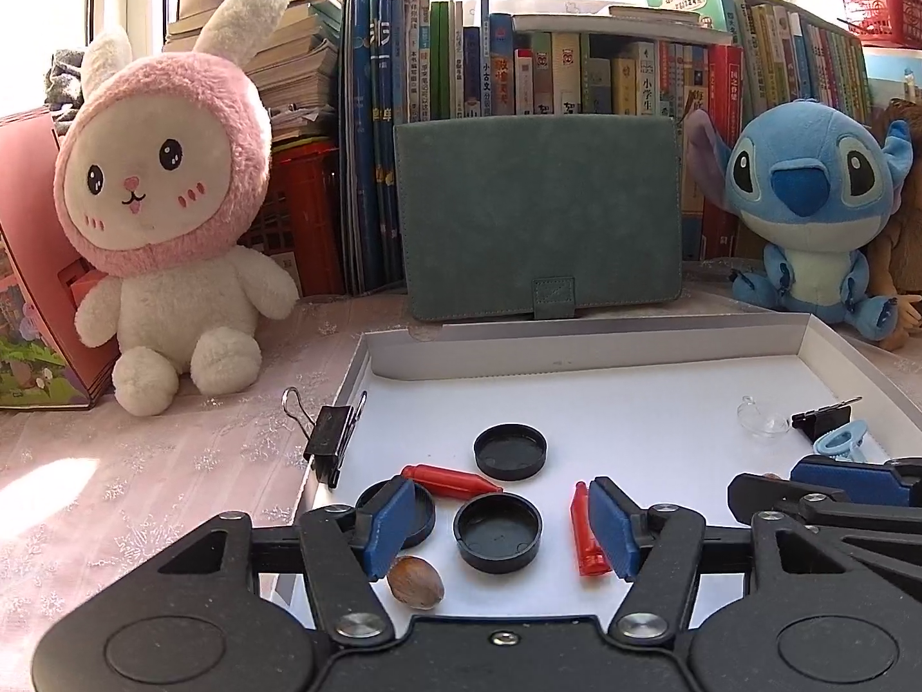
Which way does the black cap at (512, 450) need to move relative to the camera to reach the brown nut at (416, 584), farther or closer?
Closer.
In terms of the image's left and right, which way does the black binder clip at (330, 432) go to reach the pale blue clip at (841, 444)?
Right.
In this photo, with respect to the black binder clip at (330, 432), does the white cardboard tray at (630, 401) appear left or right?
Right.
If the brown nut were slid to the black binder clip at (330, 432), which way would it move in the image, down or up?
Up.
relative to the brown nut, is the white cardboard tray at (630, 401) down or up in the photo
Up.
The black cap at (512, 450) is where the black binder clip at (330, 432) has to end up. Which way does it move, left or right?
Right.
